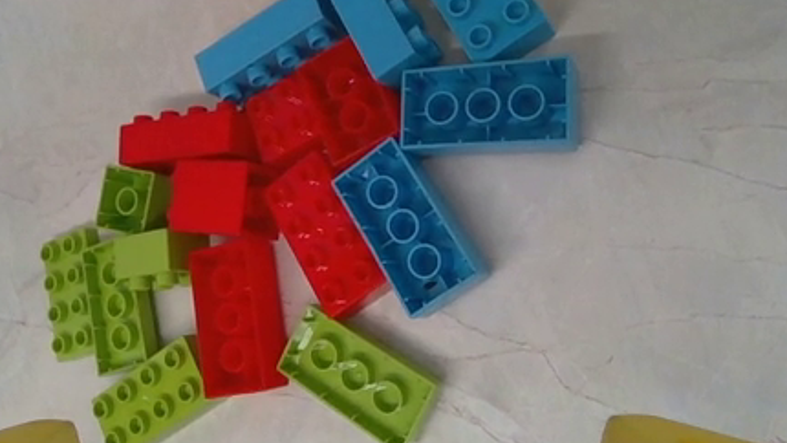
Prompt: Suppose the robot is aiming for the light-blue brick near [487, 107] but is positioned above the green lego near [361, 381] by mistake. To fix this, should it move left or right?
Response: right

Prompt: If this image were rotated 180 degrees, on which side of the light-blue brick near [487, 107] would the green lego near [361, 381] be, right or left?
Response: right

Prompt: Reading the picture as a north-up map, is the green lego near [361, 381] further south than the light-blue brick near [487, 107]?
Response: yes

